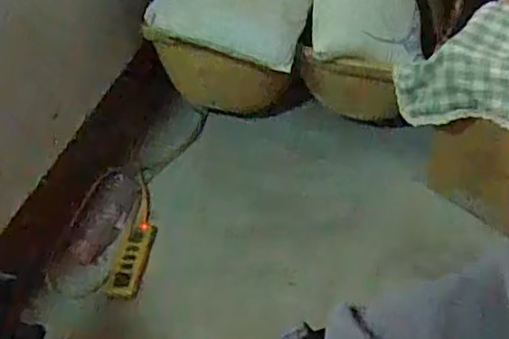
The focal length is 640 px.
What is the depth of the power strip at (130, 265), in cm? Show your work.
Edge pixels: (149, 221), (117, 298)
True size ~ 17.5 cm
Apparent size = sqrt((149 - 117)**2 + (298 - 221)**2) = 83 px
Depth = focal length * true size / apparent size = 640 * 17.5 / 83 = 134.9 cm
